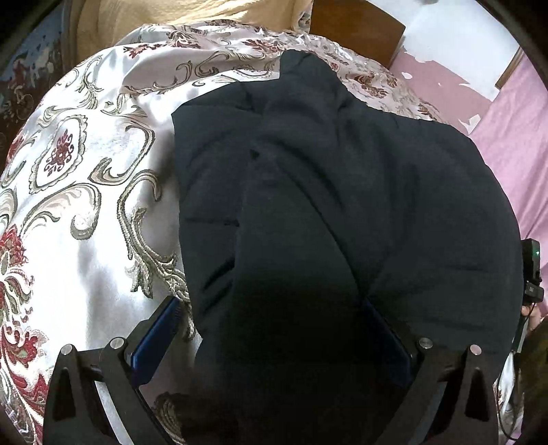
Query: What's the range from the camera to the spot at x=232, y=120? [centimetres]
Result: Seen from the camera, the spot at x=232, y=120 lies at a depth of 12.2 cm.
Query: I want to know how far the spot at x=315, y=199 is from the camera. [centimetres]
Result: Measured from the camera, the spot at x=315, y=199 is 10.2 cm away.
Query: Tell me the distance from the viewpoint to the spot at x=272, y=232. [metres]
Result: The spot at x=272, y=232 sits 0.095 m from the camera.
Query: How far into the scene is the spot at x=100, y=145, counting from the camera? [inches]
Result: The camera sees the spot at x=100, y=145 at a depth of 4.3 in.
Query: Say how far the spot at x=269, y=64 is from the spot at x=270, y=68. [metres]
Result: distance from the spot at x=269, y=64 to the spot at x=270, y=68 is roughly 0.009 m
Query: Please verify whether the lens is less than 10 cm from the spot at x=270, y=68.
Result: No
